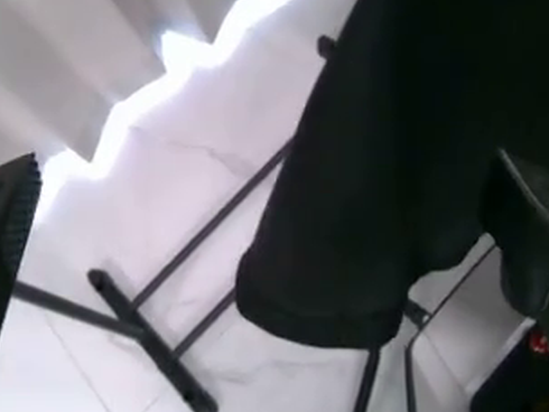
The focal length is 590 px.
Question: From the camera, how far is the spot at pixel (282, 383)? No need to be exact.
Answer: 1.05 meters

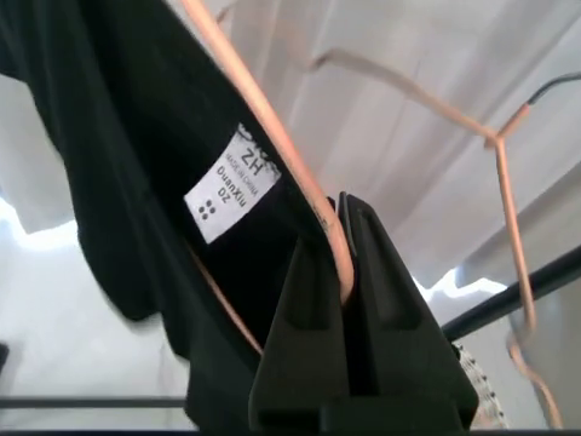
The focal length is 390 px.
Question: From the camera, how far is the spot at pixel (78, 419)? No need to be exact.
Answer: 0.89 meters

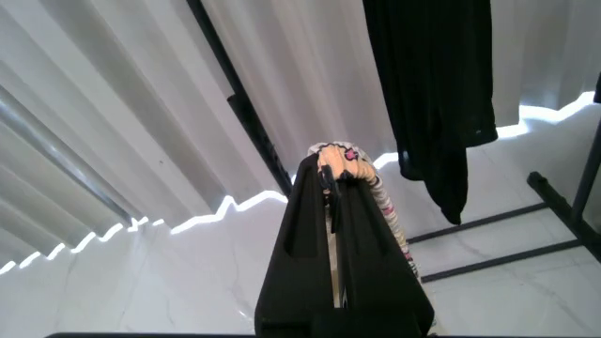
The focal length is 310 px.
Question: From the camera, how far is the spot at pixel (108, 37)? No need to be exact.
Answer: 0.96 meters

